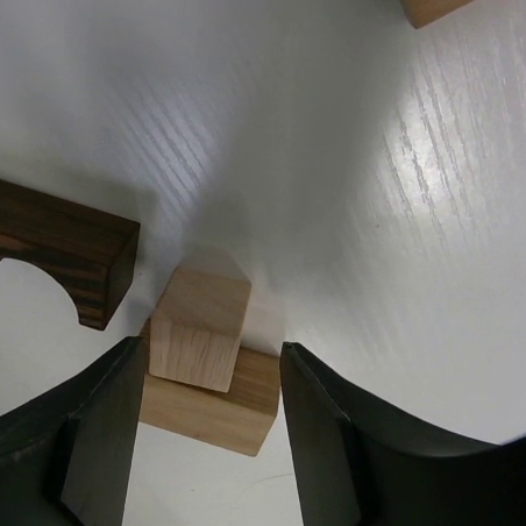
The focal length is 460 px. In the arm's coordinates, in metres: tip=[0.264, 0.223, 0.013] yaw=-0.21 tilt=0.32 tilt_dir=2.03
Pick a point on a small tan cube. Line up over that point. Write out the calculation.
Small tan cube: at (201, 308)
Spot straight below the gripper: (210, 345)
Offset right in the image: about -0.004 m
Offset up in the image: about 0.008 m
Image right, in the arm's axes = (cos(yaw), sin(yaw)) = (cos(-0.21), sin(-0.21)) = (0.978, -0.208)
Image up, in the arm's axes = (-sin(yaw), cos(yaw)) = (0.208, 0.978)
Move = offset right * image right + offset up * image up = -0.004 * (0.978, -0.208) + 0.008 * (0.208, 0.978) = (-0.002, 0.009) m
New position = tip + move = (0.264, 0.223) + (-0.002, 0.009) = (0.262, 0.232) m
Length of the move = sqrt((-0.002)^2 + 0.009^2) = 0.009 m
Lined up before moving (within 0.02 m)? 0.009 < 0.02, so yes
